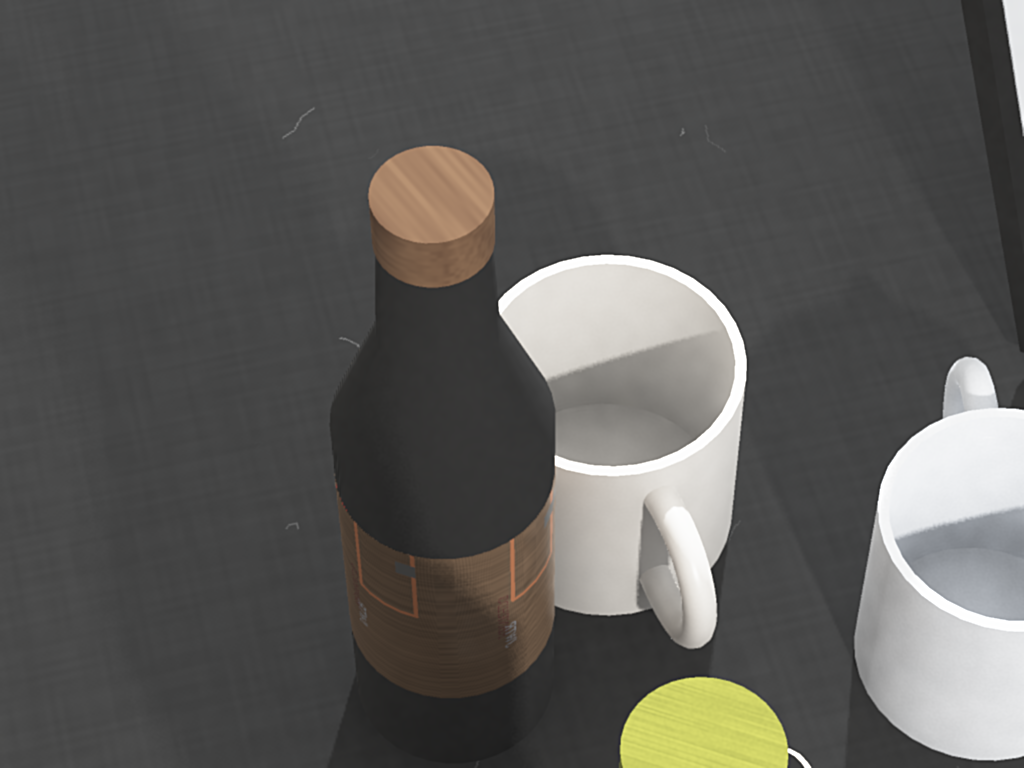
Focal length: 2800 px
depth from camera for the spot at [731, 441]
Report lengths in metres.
approximately 0.829 metres
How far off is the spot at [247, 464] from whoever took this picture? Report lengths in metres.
approximately 0.901 metres
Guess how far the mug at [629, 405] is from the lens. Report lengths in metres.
approximately 0.907 metres
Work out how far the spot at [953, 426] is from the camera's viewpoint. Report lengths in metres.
approximately 0.816 metres
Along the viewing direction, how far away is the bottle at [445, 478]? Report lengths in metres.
approximately 0.719 metres
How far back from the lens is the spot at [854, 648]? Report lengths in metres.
approximately 0.859 metres
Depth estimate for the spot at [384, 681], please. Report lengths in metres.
approximately 0.812 metres
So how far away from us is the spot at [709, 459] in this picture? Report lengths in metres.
approximately 0.819 metres
